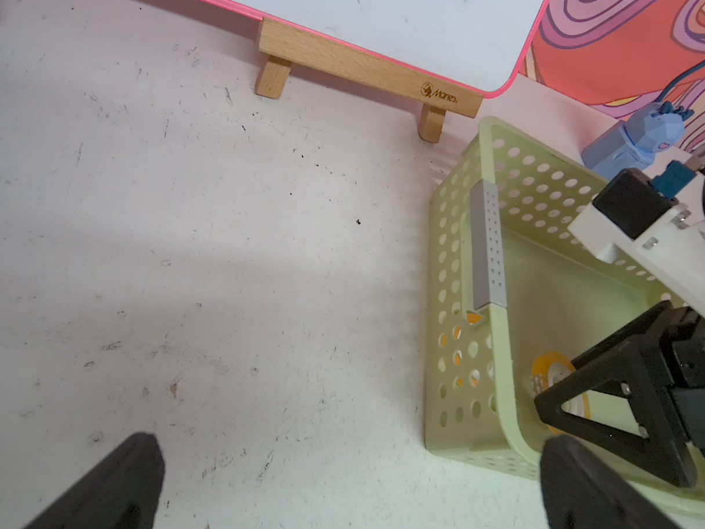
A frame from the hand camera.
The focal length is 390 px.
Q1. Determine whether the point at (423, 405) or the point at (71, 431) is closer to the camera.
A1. point at (71, 431)

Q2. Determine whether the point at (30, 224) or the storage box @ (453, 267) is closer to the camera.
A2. point at (30, 224)

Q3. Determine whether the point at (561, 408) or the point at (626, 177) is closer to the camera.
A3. point at (626, 177)

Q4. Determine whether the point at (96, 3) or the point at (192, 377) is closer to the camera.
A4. point at (192, 377)

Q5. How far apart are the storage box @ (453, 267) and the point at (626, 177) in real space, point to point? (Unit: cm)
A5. 11.2

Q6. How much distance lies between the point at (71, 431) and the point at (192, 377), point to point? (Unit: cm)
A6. 5.1

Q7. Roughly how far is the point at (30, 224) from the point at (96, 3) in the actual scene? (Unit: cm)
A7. 17.4

